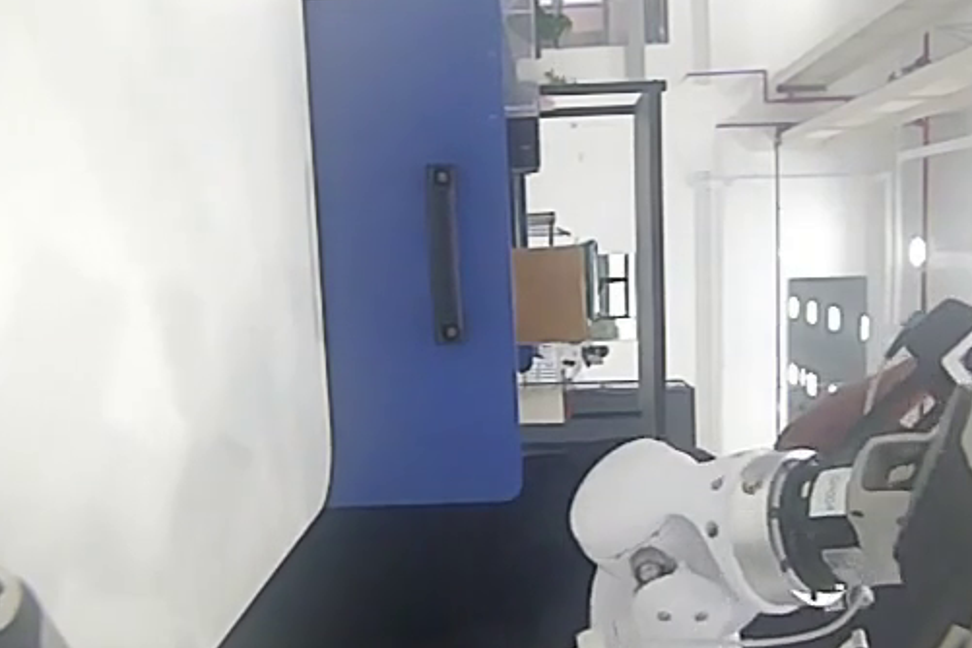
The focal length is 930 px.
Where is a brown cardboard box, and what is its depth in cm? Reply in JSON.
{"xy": [548, 282], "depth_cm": 81.2}
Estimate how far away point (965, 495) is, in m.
0.119
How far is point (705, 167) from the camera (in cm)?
773.4
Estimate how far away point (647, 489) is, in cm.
52.0
